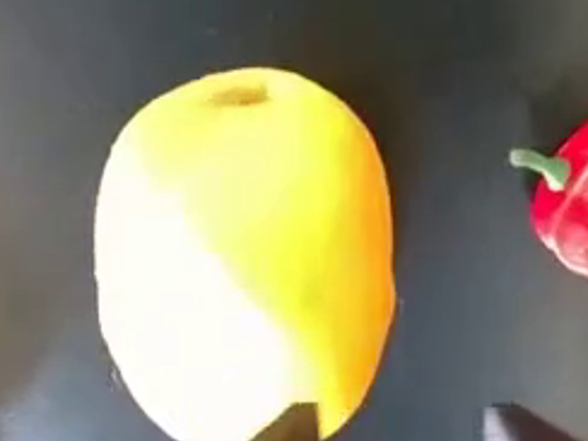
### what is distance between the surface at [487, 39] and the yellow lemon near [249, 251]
Somewhere around 6.7 cm.

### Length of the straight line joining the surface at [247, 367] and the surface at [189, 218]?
Just about 2.4 cm.

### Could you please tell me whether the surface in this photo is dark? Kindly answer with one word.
Yes

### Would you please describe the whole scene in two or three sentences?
A rounded yellow fruit-like object rests on a dark surface, with bright light washing out its left side. At the right edge, part of a shiny red pepper-like object with a green stem is visible. Blurry tips, likely from the gripper, show along the bottom edge.

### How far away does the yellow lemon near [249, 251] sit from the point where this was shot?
11.6 cm.

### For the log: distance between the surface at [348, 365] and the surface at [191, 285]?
Roughly 2.8 cm in a straight line.

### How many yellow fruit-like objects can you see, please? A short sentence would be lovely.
There is one yellow fruit-like object.

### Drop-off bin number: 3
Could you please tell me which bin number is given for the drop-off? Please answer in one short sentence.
The drop-off bin number is 3.

